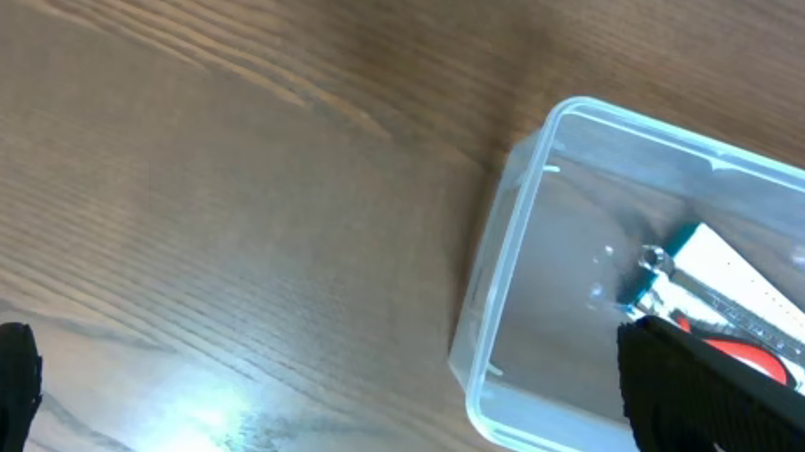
end effector tip to the card at x=739, y=302 distance - 0.367 m
